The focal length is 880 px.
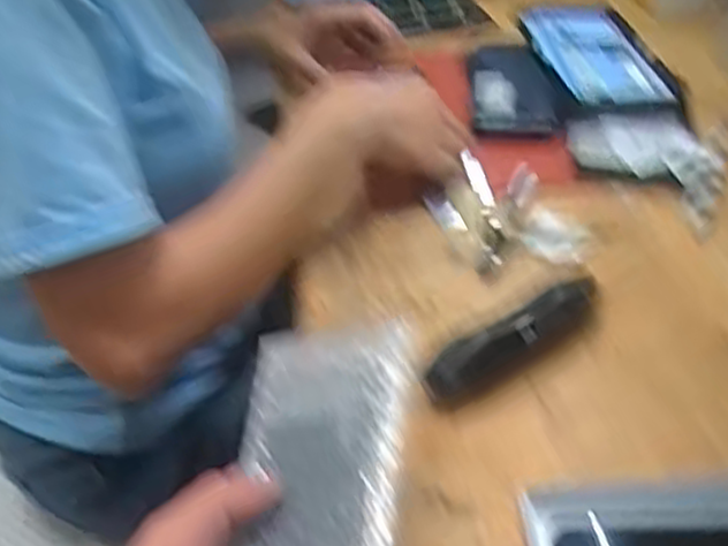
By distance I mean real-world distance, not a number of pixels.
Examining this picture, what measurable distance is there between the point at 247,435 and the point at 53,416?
30.8 cm

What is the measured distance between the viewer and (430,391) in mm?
513

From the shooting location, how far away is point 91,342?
527 mm

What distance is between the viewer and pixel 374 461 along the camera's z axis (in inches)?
15.27

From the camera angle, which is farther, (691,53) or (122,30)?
(691,53)

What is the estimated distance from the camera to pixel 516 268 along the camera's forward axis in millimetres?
600

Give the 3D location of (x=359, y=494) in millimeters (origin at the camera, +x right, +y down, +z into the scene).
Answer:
(-2, 96, 381)

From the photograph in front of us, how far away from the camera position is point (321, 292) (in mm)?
613

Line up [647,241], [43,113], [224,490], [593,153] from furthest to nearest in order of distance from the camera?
[593,153], [647,241], [43,113], [224,490]

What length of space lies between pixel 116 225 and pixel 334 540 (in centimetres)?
20.8

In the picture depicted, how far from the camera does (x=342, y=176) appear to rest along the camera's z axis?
593 millimetres

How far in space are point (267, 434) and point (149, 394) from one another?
0.273 meters

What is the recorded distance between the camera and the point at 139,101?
55.8 cm

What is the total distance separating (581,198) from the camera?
0.654 m

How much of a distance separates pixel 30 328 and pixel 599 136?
0.459 metres

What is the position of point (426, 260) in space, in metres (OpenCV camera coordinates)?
(0.044, -0.008, 0.616)

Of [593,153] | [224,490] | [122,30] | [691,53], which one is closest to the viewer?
[224,490]

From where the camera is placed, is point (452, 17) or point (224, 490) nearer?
point (224, 490)

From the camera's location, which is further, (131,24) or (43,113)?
(131,24)

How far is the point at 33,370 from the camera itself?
66.6 centimetres

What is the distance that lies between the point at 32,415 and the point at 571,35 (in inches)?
22.34

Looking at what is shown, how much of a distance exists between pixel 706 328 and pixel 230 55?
19.11 inches

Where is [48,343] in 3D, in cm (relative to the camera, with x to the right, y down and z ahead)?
(-23.5, 5.3, 65.1)
